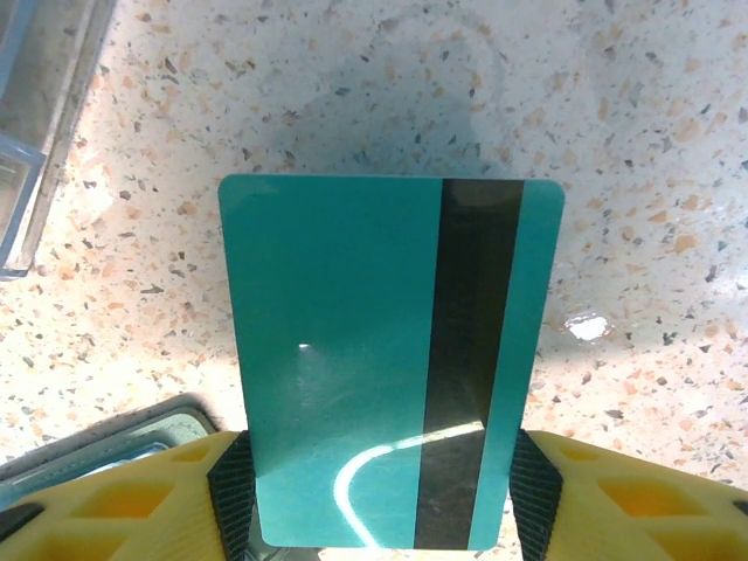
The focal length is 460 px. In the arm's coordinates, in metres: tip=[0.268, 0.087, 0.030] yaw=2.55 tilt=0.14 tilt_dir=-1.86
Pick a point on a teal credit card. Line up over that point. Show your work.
Teal credit card: at (388, 295)
Where the gripper would land: (382, 455)
Offset right in the image: about 0.001 m
Offset up in the image: about 0.036 m
Image right, in the arm's axes = (cos(yaw), sin(yaw)) = (cos(2.55), sin(2.55)) = (-0.830, 0.558)
Image up, in the arm's axes = (-sin(yaw), cos(yaw)) = (-0.558, -0.830)
Move = offset right * image right + offset up * image up = 0.001 * (-0.830, 0.558) + 0.036 * (-0.558, -0.830) = (-0.021, -0.029) m
Target = tip + move = (0.268, 0.087) + (-0.021, -0.029) = (0.247, 0.058) m
Length of the move = sqrt((-0.021)^2 + (-0.029)^2) = 0.036 m
Lined up already (within 0.02 m)? 0.036 >= 0.02, so no
